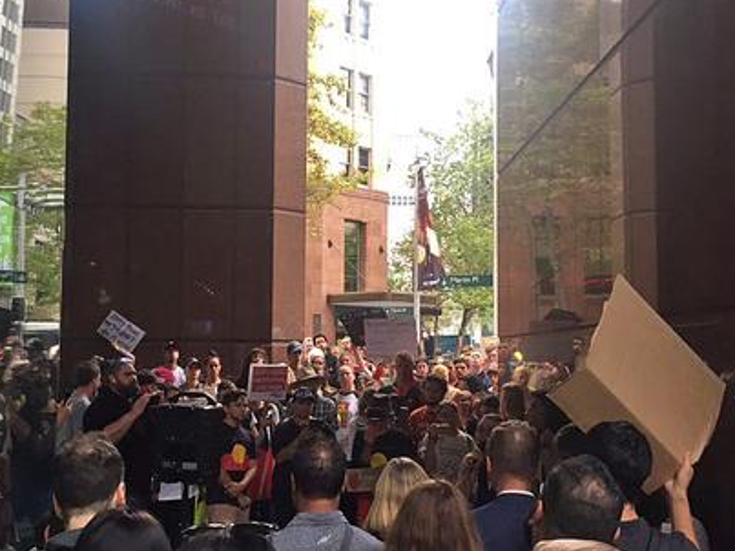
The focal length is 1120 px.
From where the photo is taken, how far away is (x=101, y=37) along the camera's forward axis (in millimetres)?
16754

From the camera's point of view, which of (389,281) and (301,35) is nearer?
(301,35)

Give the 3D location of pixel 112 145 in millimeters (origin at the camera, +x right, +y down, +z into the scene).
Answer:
(-3834, -1958, 16745)

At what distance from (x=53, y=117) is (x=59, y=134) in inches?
49.1

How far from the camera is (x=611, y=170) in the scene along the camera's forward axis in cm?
920

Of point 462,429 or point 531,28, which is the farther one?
point 531,28

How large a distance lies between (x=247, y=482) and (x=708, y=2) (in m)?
4.83

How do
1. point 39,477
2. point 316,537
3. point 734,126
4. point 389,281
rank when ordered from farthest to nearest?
point 389,281 > point 39,477 > point 734,126 > point 316,537

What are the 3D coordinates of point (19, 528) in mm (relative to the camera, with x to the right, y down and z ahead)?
(-3120, 2263, 9923)

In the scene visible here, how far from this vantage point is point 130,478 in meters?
8.81

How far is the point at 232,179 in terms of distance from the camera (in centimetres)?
1690

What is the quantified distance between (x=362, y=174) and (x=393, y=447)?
132 feet

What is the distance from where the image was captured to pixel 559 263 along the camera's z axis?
11762 millimetres

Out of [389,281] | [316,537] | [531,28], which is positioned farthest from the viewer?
[389,281]

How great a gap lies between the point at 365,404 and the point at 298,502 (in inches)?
181

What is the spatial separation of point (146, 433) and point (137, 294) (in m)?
7.96

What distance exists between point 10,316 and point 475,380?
11.7 meters

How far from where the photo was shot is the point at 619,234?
884 cm

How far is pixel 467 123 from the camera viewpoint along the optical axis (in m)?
56.7

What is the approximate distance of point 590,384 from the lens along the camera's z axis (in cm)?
497

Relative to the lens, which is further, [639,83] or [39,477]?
[39,477]

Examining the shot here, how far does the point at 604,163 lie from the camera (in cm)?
947

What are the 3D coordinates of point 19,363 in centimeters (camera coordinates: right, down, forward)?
(-395, 100, 1260)
